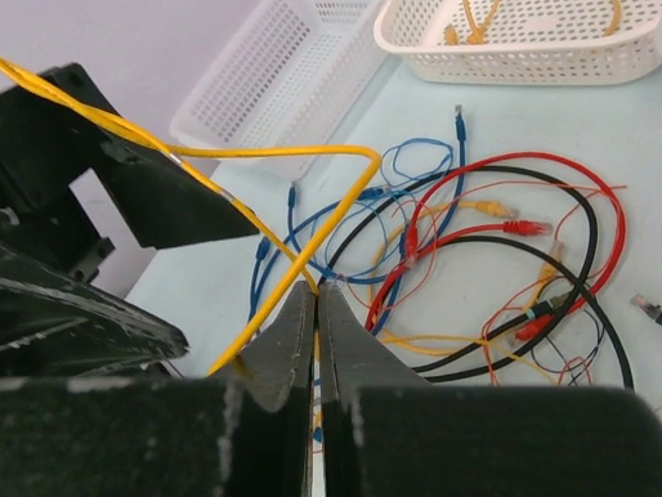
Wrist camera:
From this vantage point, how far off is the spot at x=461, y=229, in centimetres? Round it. 52 centimetres
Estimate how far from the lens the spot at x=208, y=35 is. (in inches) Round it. 32 inches
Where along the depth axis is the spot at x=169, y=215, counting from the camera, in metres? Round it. 0.25 metres
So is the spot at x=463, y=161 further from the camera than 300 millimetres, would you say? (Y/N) Y
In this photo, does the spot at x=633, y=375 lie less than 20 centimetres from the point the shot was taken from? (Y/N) N
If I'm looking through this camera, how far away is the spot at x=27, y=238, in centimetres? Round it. 23 centimetres
